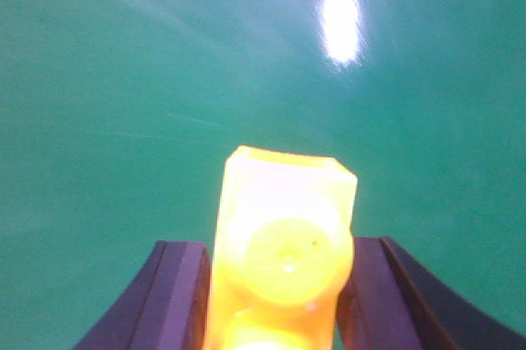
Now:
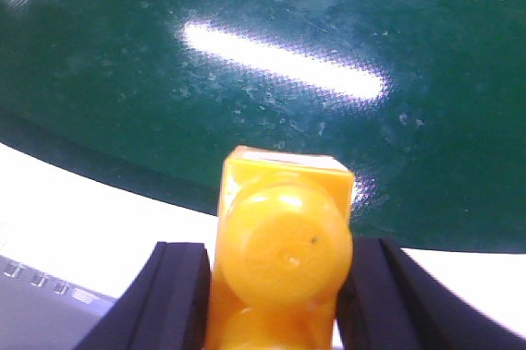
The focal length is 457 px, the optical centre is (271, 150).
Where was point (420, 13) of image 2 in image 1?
[456, 72]
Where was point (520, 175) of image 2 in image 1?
out of view
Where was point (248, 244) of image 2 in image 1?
moved
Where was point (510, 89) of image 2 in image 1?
out of view
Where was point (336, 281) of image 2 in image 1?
moved
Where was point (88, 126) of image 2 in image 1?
out of view
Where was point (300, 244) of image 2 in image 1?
moved
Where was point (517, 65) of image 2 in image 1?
out of view
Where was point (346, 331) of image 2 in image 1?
on the gripper
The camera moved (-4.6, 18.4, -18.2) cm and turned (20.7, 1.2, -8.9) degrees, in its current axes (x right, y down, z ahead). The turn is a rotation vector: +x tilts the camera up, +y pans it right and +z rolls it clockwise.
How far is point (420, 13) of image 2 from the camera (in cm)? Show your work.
Match in image 1: (456, 72)
Lens distortion: small
Corrected for the turn = (456, 72) rotated by (-20.7, -1.2, 8.9) degrees = (445, 268)
Shift in y = 268 - 13 = 255 px
Pixels from centre = 268 - 150 = 118 px
Depth = (focal length · move down - pixels from centre · move ahead) / shift = (457 · 18.4 - 118 · (-18.2)) / 255 = (8408.8 - (-2147.6)) / 255 = 10556.4 / 255 = 41.4 cm
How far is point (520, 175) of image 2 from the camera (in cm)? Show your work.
Match in image 1: out of view, so can't triangulate
Estimated depth ≈ 34.8 cm
